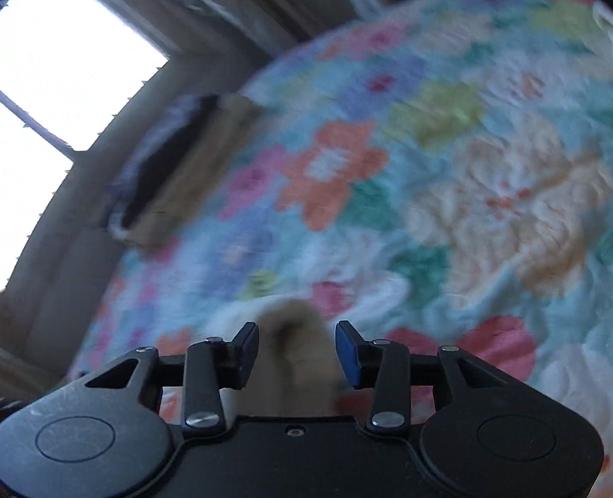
**Is the spot at <221, 287> less than 670 millimetres out from the lens? Reply YES or NO.**
YES.

**Find the distance between the spot at <423, 226> and the camera. Use millimetres.**
Approx. 235 millimetres.

**Going by depth from the camera, is the spot at <129, 335> the nearer one relative to the spot at <178, 327>? Reply YES or NO.**
NO.

**The spot at <273, 481> is how far from the camera (millimetres)?**
Approx. 41 millimetres.

**Next: the spot at <510, 221> or the spot at <303, 191>, which is closer to the camera?**
The spot at <510, 221>.

**What's the length of the vector from the spot at <178, 327> to the spot at <423, 226> (millimetres)?**
Approx. 330 millimetres.

